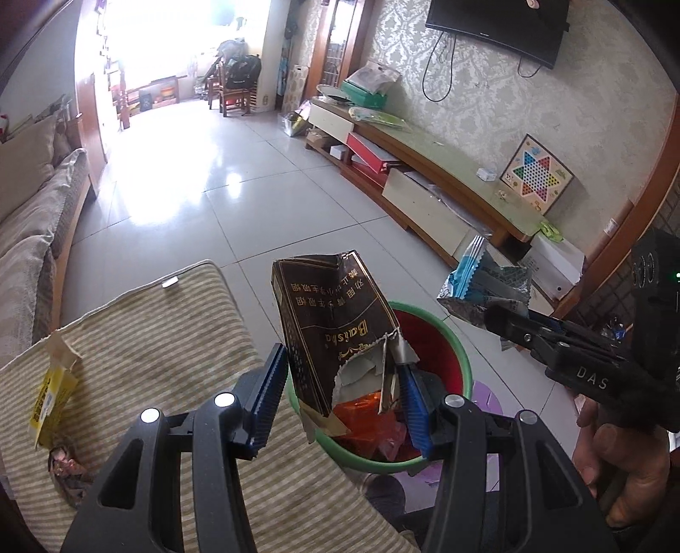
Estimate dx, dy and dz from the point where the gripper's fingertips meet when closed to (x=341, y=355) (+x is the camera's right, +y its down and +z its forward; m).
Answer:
(0.000, -0.005, -0.020)

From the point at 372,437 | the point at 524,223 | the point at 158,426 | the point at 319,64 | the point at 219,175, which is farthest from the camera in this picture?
the point at 319,64

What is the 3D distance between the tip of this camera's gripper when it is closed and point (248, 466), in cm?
17.8

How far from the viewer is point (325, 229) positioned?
45.42 inches

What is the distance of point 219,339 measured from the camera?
277mm

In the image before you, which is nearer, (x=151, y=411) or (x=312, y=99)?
(x=151, y=411)

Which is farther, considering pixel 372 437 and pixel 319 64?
pixel 319 64

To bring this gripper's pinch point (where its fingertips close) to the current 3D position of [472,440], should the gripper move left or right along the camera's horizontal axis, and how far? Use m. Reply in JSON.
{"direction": "right", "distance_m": 0.036}

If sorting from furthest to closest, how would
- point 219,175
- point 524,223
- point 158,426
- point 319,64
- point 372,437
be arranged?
point 319,64, point 219,175, point 524,223, point 372,437, point 158,426

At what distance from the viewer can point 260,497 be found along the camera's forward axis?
0.18 metres

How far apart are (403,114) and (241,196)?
1113mm

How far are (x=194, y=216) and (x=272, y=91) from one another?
2.10 m

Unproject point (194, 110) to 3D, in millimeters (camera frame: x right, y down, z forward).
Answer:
(-1794, -2158, 2291)

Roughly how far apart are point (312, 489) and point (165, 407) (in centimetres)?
17.5

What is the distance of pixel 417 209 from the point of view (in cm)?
111.5

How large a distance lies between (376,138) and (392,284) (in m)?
0.75

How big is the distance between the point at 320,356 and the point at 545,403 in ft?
3.86

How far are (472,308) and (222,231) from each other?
3.564 feet

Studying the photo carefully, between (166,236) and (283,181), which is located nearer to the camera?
(166,236)

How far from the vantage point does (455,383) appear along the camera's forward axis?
0.34 m

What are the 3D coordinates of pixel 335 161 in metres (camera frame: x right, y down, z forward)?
(-0.031, -0.766, 1.473)

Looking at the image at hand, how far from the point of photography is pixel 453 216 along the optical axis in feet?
3.21

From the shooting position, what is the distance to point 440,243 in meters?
1.09

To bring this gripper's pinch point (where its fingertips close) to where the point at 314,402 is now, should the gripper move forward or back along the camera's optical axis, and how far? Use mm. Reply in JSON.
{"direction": "back", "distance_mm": 24}

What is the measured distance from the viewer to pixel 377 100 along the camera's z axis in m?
1.37

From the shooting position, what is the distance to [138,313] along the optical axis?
0.27m

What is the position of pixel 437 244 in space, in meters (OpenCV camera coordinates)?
(0.434, -0.190, 1.110)
